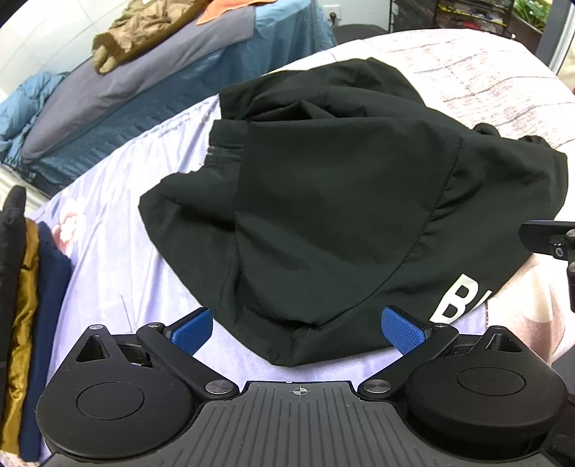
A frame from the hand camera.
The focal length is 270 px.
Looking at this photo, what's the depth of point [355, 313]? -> 258 mm.
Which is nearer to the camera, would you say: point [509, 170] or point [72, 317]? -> Point [509, 170], it seems.
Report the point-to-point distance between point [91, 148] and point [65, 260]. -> Straight line: 890 mm.
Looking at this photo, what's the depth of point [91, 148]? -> About 987 mm.
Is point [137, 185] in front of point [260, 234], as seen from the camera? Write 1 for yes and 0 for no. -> 0
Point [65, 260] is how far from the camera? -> Looks like 439 mm.
